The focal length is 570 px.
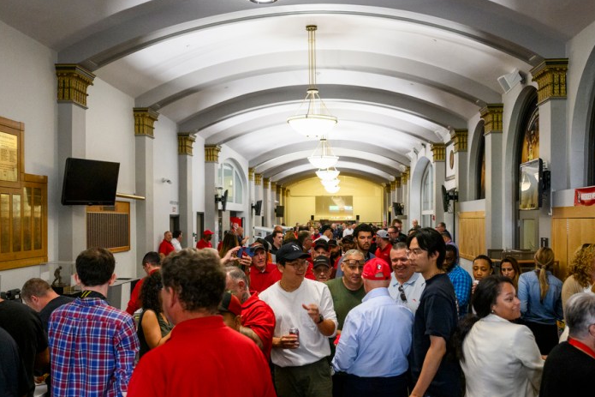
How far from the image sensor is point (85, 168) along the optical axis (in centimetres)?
806

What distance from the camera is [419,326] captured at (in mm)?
3025

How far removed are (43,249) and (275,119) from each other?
10506 millimetres

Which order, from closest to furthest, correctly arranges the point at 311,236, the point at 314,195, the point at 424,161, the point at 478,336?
1. the point at 478,336
2. the point at 311,236
3. the point at 424,161
4. the point at 314,195

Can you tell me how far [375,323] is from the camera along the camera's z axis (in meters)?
3.11

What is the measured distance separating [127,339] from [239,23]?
7021 millimetres

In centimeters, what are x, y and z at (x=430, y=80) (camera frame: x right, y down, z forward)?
(258, -229, 1102)

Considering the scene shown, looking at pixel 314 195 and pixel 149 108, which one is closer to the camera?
pixel 149 108

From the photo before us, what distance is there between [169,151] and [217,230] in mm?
4502

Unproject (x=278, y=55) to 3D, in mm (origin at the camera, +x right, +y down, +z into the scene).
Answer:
(-371, -2835, 11338)

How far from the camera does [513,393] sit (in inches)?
105

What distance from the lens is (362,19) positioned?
9.30 meters

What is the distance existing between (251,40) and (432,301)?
8.25m

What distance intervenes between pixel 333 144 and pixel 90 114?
15.2 meters

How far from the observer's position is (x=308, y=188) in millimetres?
40095

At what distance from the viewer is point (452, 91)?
1101 centimetres

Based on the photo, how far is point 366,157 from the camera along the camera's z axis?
26.4 m

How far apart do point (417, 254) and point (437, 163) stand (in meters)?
13.6

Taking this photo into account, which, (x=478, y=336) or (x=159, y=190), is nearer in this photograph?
(x=478, y=336)

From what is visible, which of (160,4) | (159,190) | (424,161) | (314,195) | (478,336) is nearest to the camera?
(478,336)

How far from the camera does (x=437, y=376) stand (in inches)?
116

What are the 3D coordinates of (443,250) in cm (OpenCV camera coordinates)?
(83, 30, 318)

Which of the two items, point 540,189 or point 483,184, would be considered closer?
point 540,189
